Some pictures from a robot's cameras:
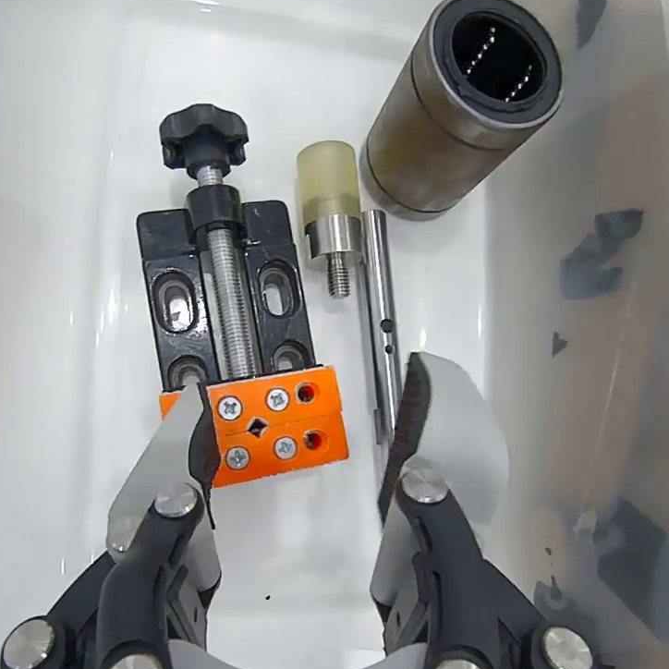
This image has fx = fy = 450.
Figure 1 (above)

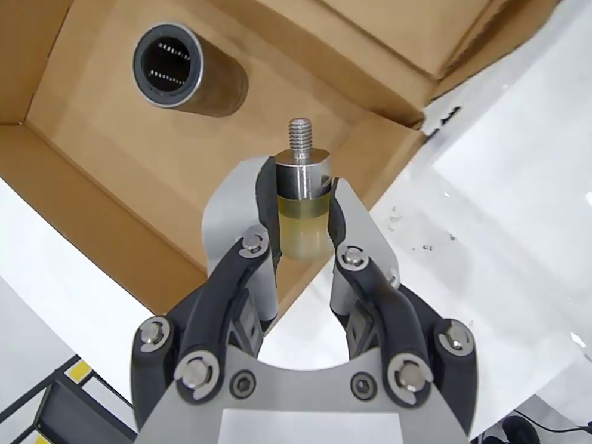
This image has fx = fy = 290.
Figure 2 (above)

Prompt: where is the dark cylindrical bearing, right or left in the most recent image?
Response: Left

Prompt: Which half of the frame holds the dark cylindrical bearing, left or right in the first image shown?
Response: Right

